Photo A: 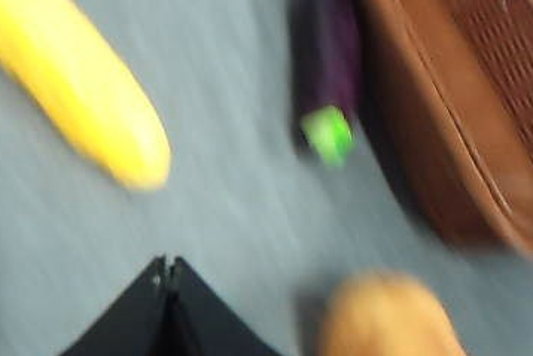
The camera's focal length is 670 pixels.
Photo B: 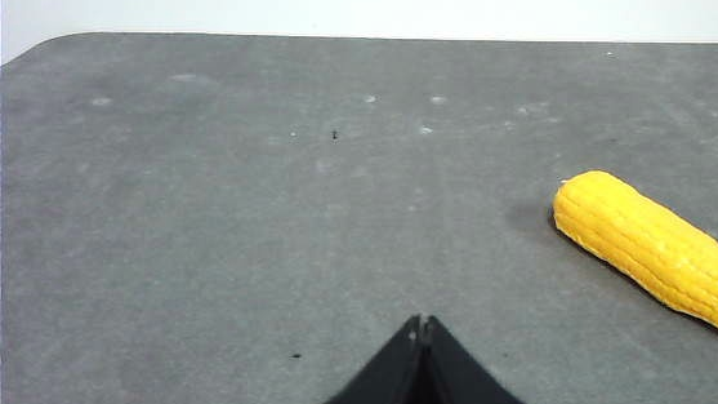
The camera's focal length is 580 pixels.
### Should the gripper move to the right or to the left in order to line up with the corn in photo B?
right

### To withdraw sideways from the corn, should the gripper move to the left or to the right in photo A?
right

